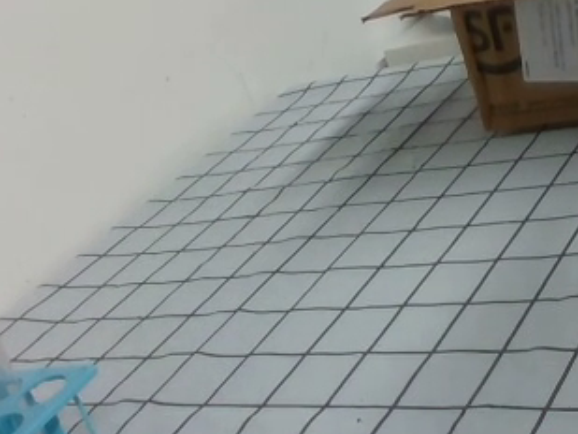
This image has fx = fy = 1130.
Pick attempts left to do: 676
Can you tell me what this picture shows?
A white surface with a dark grid pattern next to a plain pale wall, with part of an open cardboard box at the top right and a light blue object at the lower left.
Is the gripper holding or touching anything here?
Nothing that can be seen.
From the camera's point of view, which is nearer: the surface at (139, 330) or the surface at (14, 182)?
the surface at (139, 330)
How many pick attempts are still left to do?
676 pick attempts
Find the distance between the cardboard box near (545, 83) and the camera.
803 millimeters
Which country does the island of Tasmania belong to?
Tasmania belongs to Australia.
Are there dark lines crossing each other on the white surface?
Yes, they form a grid.
